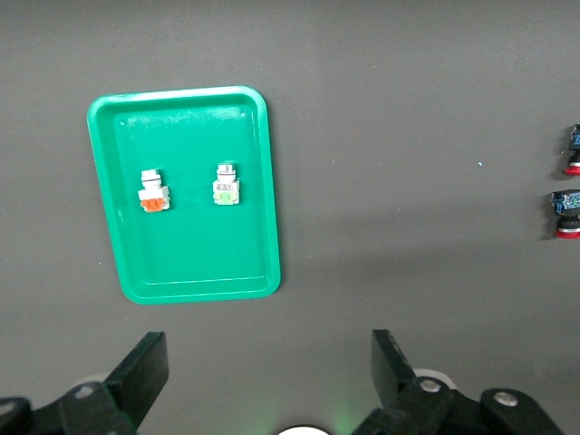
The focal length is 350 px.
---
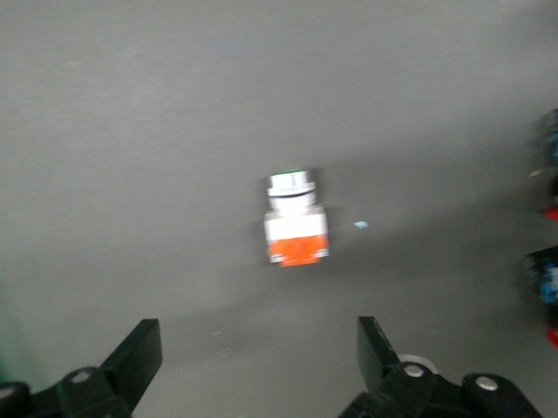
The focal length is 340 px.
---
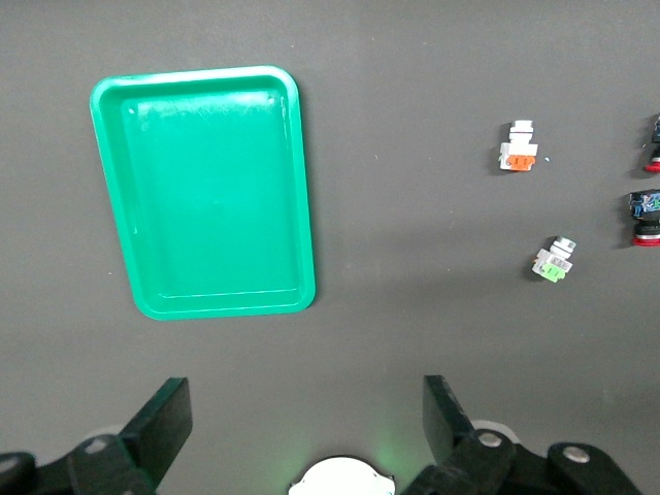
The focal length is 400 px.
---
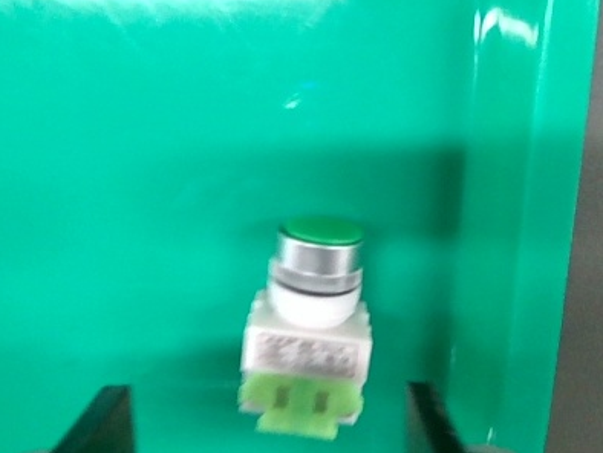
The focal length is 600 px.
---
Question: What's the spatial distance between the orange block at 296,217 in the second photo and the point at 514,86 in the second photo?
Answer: ~17.7 cm.

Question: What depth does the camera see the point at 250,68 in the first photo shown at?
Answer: ~52.0 cm.

